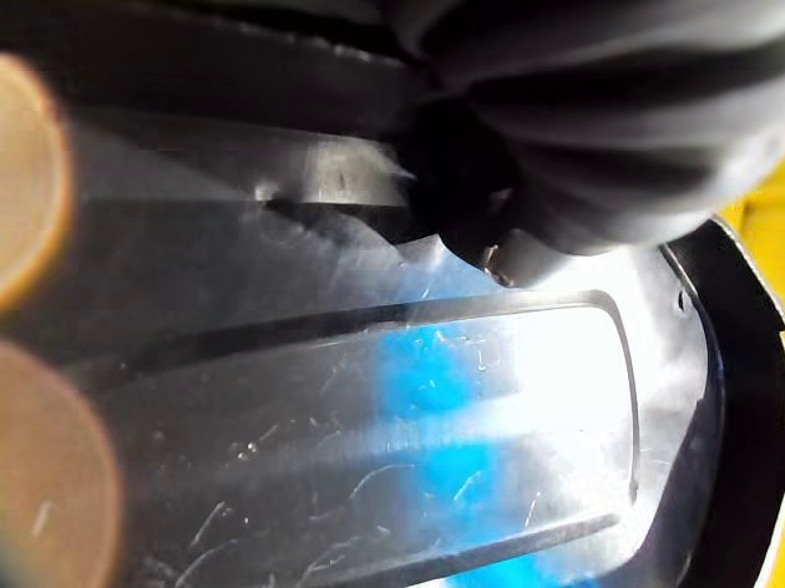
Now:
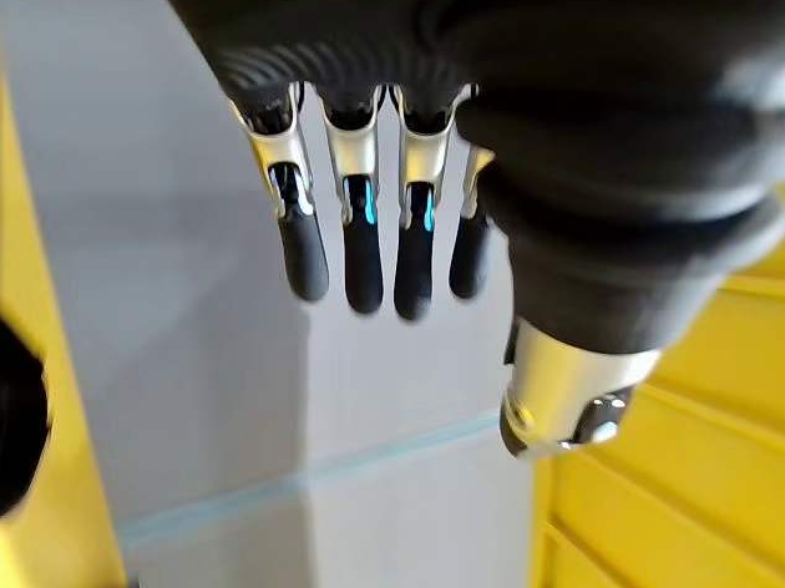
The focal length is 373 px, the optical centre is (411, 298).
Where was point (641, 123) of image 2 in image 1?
on the gripper
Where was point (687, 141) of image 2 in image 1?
on the gripper
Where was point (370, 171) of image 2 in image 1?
moved
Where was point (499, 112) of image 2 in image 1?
on the gripper
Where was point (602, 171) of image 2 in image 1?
on the gripper
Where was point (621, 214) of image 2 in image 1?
on the gripper
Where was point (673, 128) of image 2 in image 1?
on the gripper
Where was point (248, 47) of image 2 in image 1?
on the gripper
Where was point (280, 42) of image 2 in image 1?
on the gripper
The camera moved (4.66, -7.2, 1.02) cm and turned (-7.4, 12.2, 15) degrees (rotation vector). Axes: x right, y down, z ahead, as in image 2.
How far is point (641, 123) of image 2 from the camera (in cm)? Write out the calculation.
Match in image 1: it moves with the camera, so can't triangulate
Estimated depth ≈ 4.9 cm
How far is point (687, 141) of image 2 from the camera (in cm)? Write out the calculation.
Match in image 1: it moves with the camera, so can't triangulate
Estimated depth ≈ 4.8 cm
